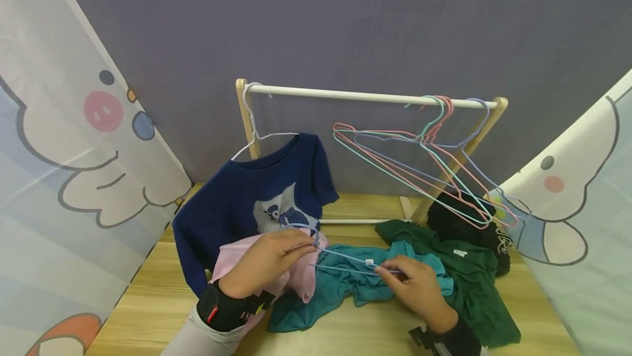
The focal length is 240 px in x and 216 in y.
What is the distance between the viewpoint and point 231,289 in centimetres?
35.2

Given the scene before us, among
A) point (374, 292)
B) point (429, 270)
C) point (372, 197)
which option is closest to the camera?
point (429, 270)

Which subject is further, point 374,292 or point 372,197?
point 372,197

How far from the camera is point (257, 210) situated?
596 millimetres

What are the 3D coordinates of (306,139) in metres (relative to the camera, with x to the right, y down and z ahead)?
(-0.023, -0.104, 0.581)

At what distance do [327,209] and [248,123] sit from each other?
42.2 cm

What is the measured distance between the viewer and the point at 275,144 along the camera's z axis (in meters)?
0.646

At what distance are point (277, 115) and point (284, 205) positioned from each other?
0.867ft

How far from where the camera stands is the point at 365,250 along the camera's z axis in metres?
0.631

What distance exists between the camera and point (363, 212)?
2.489 feet

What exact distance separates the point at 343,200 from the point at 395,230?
0.206 meters

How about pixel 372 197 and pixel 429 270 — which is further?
pixel 372 197

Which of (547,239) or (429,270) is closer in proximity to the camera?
(429,270)

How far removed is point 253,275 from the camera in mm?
350

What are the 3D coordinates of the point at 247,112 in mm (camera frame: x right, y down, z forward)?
(-119, -126, 416)

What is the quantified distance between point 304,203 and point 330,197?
0.097m

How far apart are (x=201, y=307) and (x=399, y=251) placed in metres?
0.430

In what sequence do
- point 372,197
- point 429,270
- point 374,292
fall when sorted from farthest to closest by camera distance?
point 372,197, point 374,292, point 429,270

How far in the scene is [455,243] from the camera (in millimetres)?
632

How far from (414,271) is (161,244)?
0.622m

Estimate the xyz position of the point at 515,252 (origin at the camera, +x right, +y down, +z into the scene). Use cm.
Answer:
(56.0, 23.2, 65.7)

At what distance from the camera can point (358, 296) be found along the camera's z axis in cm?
55.3

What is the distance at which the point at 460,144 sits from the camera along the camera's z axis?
1.421 ft
